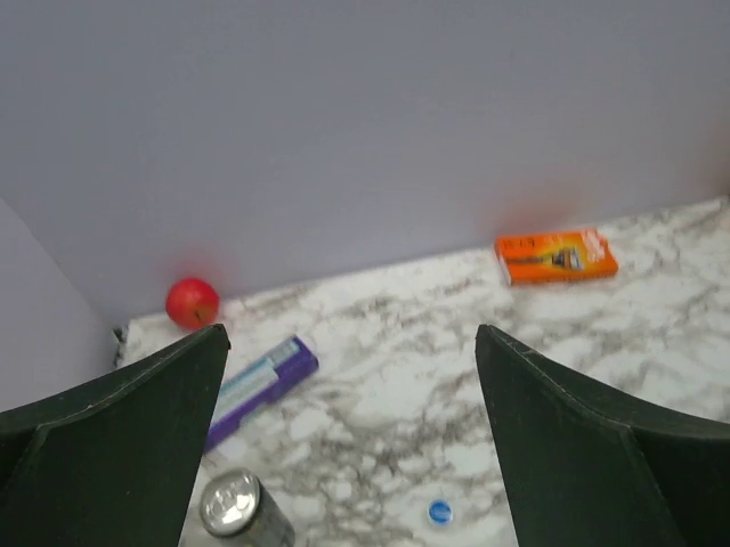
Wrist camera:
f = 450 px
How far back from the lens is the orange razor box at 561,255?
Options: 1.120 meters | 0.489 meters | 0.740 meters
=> 0.740 meters
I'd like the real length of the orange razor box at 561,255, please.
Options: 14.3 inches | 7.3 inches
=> 7.3 inches
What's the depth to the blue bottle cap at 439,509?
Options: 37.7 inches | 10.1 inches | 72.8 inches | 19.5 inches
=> 19.5 inches
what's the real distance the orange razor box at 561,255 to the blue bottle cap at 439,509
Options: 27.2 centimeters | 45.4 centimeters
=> 45.4 centimeters
